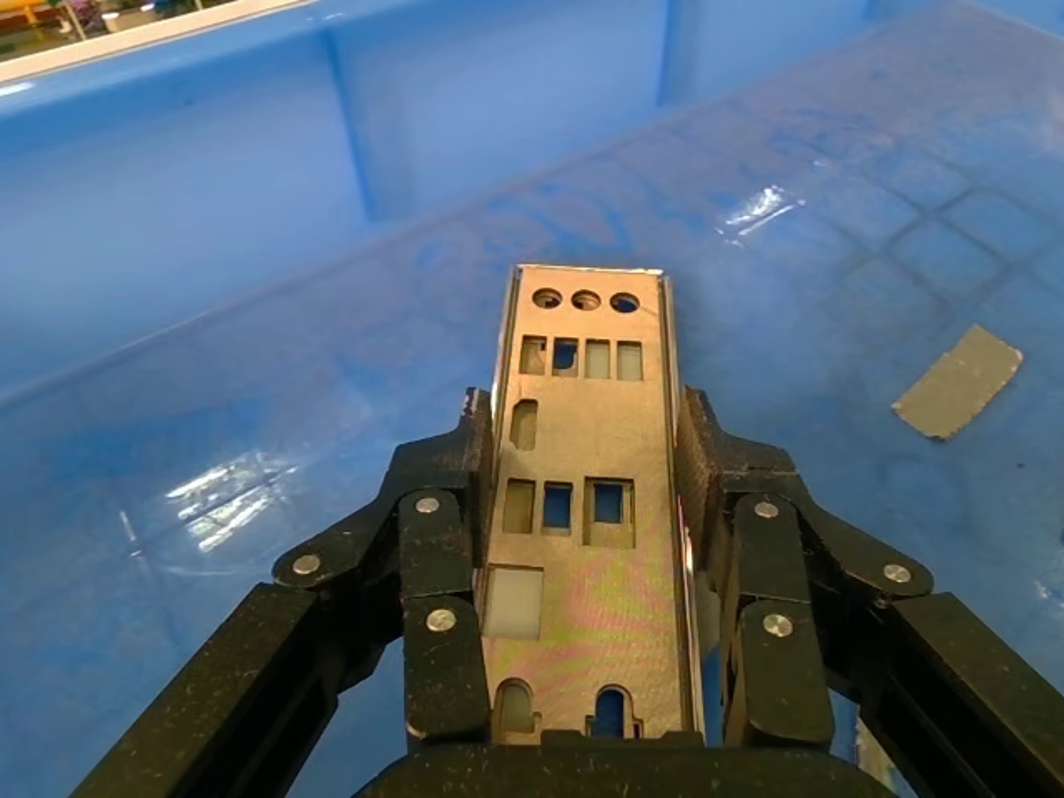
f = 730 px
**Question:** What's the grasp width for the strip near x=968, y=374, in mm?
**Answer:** The strip near x=968, y=374 measures 19 millimeters across.

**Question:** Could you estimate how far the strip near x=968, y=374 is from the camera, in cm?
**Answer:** Measured from the camera, the strip near x=968, y=374 is 21.9 centimeters away.

